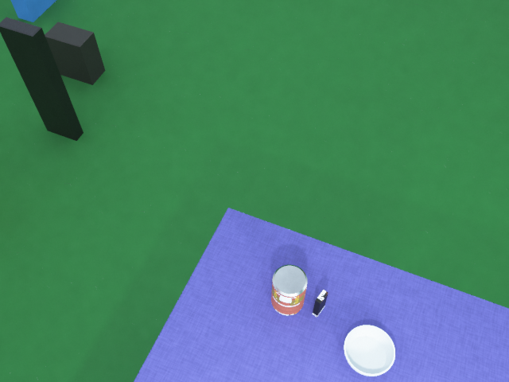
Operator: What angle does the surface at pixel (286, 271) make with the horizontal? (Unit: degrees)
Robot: 0 deg
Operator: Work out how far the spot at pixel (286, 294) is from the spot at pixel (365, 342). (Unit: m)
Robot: 0.212 meters
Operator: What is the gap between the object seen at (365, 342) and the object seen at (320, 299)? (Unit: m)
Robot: 0.078 meters
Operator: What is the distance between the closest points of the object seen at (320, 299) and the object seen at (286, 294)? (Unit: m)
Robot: 0.026 meters
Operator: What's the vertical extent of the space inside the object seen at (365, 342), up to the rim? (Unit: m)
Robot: 0.030 meters
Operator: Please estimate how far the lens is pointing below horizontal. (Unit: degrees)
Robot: 55 deg
